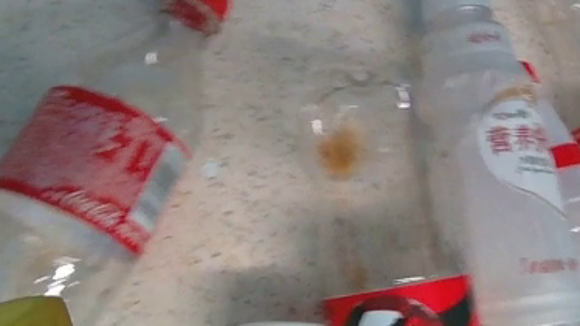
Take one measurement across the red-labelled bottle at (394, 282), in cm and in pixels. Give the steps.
Physical size ≈ 6.9 cm
Opposite edges: (328, 294), (462, 271)
Size in the image = √((462 - 328)² + (294 - 271)²) = 136 px
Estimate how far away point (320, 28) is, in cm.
35.3
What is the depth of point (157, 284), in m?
0.266
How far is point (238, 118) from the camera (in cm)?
31.0
